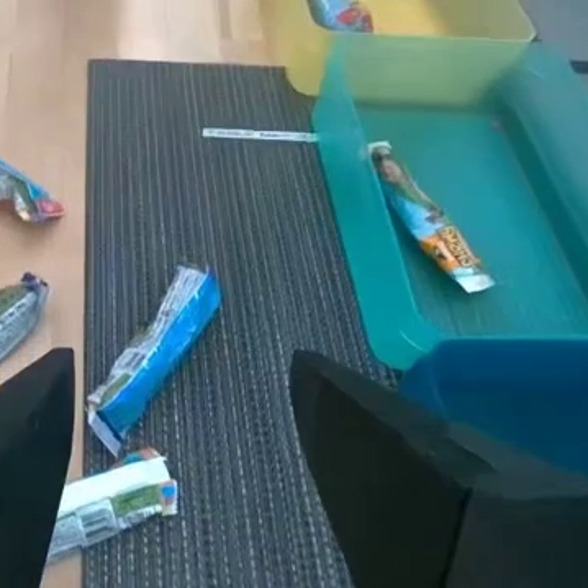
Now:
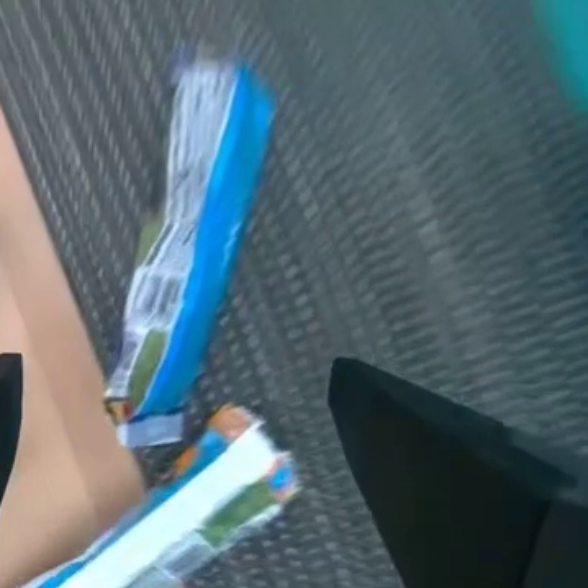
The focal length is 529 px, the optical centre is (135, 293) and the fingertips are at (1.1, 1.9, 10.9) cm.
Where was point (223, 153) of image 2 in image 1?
[187, 308]
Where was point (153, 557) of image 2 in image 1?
[77, 506]
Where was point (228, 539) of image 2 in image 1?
[126, 518]
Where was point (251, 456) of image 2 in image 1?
[154, 471]
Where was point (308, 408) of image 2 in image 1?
[196, 468]
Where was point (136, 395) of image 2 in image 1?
[105, 399]
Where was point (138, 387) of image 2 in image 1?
[108, 395]
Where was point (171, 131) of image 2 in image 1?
[167, 293]
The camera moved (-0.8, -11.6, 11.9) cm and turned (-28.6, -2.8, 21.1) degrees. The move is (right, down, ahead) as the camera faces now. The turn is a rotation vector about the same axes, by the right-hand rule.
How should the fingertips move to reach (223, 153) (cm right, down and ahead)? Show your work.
In image 1: (187, 308)
Lens distortion: small
Without the rotation = (187, 308) rotated by (28.6, 2.8, -21.1) degrees = (170, 0)
Disparity in y = 0 − 153 = -153 px
Pixels from centre = 0 − 293 = -293 px
Depth = (focal length × move down − pixels from centre × move ahead) ÷ disparity = (529 × (-11.6) − (-293) × 11.9) ÷ (-153) = (-6136.4 − (-3486.7)) ÷ (-153) = -2649.7 ÷ (-153) = 17.3 cm
Right of the camera = (x − centre x) × depth ÷ focal length = (223 − 135) × 17.3 ÷ 529 = 2.9 cm
Down from the camera = (y − centre y) × depth ÷ focal length = (153 − 293) × 17.3 ÷ 529 = -4.6 cm
Offset = (right, down, depth) − fingertips = (2.9, -4.6, 17.3) − (1.1, 1.9, 10.9) = (1.8, -6.5, 6.4) cm
Between the fingers? no
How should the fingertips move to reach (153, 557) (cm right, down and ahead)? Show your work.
In image 1: (77, 506)
Lens distortion: small
Without the rotation = (77, 506) rotated by (28.6, 2.8, -21.1) degrees = (134, 238)
Disparity in y = 238 − 557 = -319 px
Pixels from centre = 238 − 293 = -55 px
Depth = (focal length × move down − pixels from centre × move ahead) ÷ disparity = (529 × (-11.6) − (-55) × 11.9) ÷ (-319) = (-6136.4 − (-654.5)) ÷ (-319) = -5481.9 ÷ (-319) = 17.2 cm
Right of the camera = (x − centre x) × depth ÷ focal length = (153 − 135) × 17.2 ÷ 529 = 0.6 cm
Down from the camera = (y − centre y) × depth ÷ focal length = (557 − 293) × 17.2 ÷ 529 = 8.6 cm
Offset = (right, down, depth) − fingertips = (0.6, 8.6, 17.2) − (1.1, 1.9, 10.9) = (-0.5, 6.7, 6.3) cm
Between the fingers? no
